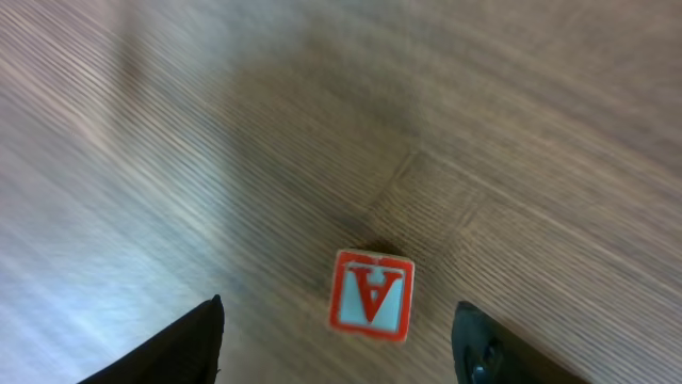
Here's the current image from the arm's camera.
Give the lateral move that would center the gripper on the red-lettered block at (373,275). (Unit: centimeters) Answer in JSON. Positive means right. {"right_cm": 1.3}
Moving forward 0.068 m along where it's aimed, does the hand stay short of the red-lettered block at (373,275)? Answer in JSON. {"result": false}
